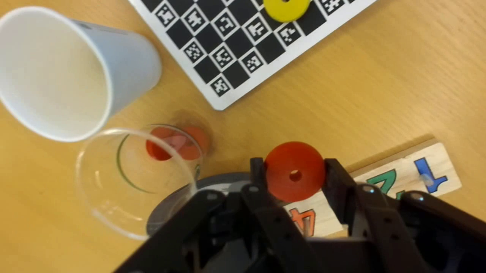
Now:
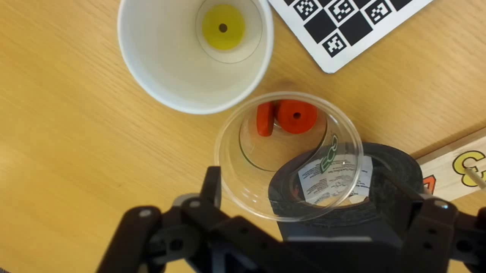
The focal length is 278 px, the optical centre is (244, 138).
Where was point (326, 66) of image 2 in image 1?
[215, 104]
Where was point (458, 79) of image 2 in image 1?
[328, 125]
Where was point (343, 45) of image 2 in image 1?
[227, 88]
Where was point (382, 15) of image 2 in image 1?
[256, 66]
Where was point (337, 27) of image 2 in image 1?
[221, 72]
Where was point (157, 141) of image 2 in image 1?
[75, 156]
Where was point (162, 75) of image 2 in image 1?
[39, 105]
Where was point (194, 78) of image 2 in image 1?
[82, 107]
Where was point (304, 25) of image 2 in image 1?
[194, 67]
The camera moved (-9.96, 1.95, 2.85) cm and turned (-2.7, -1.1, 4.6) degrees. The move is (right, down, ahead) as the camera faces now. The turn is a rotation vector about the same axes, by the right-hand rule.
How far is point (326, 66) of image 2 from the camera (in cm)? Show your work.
Match in image 1: (215, 104)
Lens distortion: small
With the camera's turn undone = (215, 104) rotated by (2.7, 1.1, -4.6) degrees = (217, 93)
Shift in x = 217 - 326 = -109 px
Pixels from centre = 217 - 244 = -27 px
Depth = (focal length * move right - pixels from centre * move ahead) / shift = (278 * (-9.96) - (-27) * 2.85) / (-109) = (-2768.88 - (-76.95)) / (-109) = -2691.93 / (-109) = 24.7 cm
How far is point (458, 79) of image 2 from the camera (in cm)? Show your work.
Match in image 1: (328, 125)
Lens distortion: small
With the camera's turn undone = (328, 125) rotated by (2.7, 1.1, -4.6) degrees = (332, 105)
Shift in x = 332 - 458 = -126 px
Pixels from centre = 332 - 244 = 88 px
Depth = (focal length * move right - pixels from centre * move ahead) / shift = (278 * (-9.96) - 88 * 2.85) / (-126) = (-2768.88 - 250.8) / (-126) = -3019.68 / (-126) = 24.0 cm
